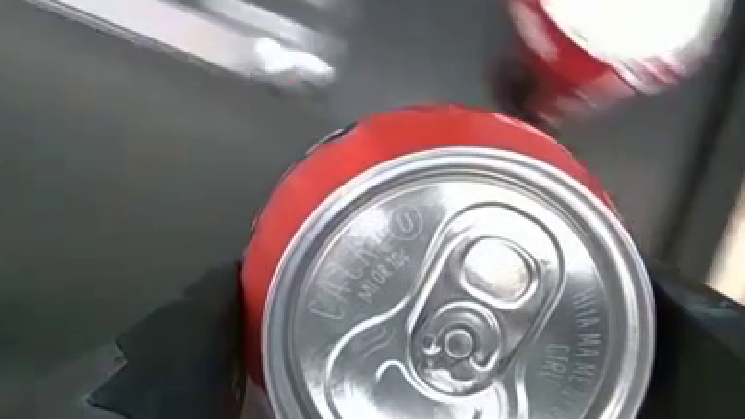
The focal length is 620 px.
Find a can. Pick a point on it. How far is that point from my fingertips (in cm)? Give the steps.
Where the fingertips would meet: at (410, 291), depth ≈ 10.9 cm
Can: at (446, 279), depth ≈ 8.2 cm
Forward = object depth − fingertip depth = 8.2 − 10.9 = -2.7 cm
Right of the fingertips ≈ 0.2 cm
Down from the fingertips ≈ -0.6 cm
Distance = √(forward² + right² + down²) = √((-2.7)² + 0.2² + (-0.6)²) = 2.8 cm
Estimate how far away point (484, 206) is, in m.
0.082
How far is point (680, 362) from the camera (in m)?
0.077
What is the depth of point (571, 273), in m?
0.083
